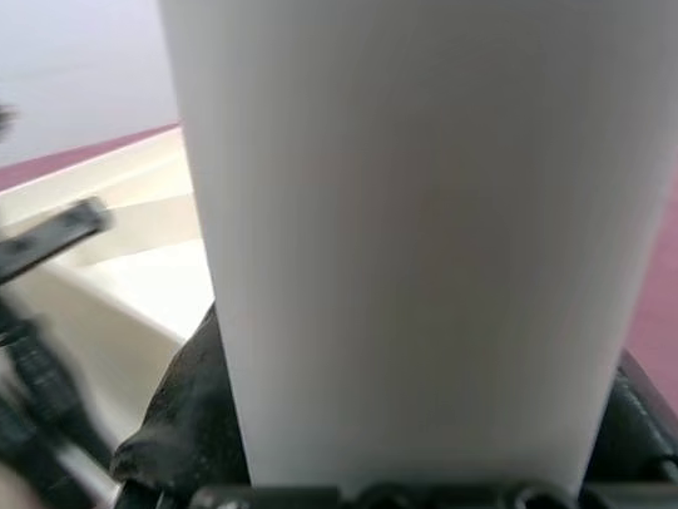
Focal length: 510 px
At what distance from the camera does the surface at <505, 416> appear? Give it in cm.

6.4 cm

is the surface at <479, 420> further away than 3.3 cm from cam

yes

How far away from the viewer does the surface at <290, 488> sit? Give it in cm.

6.1 cm

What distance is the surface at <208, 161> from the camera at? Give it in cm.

6.1 cm

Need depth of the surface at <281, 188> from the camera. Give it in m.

0.055 m

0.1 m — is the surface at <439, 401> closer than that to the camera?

yes

